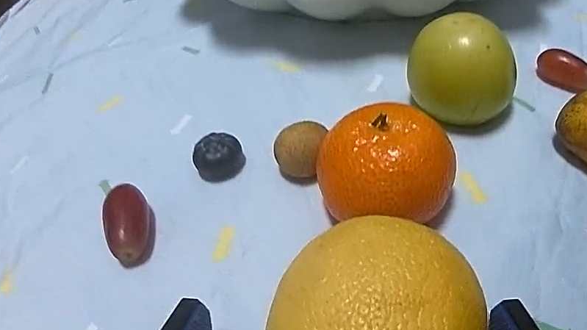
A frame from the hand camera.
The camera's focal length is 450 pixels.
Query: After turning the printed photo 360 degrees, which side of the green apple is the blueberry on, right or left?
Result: left
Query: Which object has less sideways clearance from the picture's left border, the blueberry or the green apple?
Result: the blueberry
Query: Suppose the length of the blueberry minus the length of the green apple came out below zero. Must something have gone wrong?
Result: no
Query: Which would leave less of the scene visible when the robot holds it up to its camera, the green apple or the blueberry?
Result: the green apple
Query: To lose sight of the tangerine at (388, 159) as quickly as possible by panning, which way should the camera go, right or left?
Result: left
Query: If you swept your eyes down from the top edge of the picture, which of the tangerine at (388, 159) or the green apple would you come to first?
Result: the green apple
